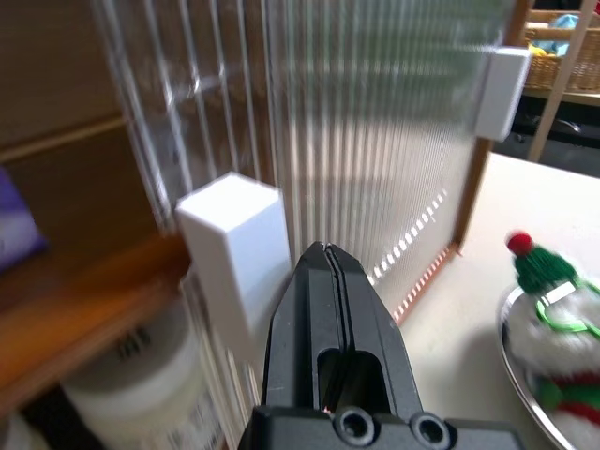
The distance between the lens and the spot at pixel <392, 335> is 7.3 centimetres.
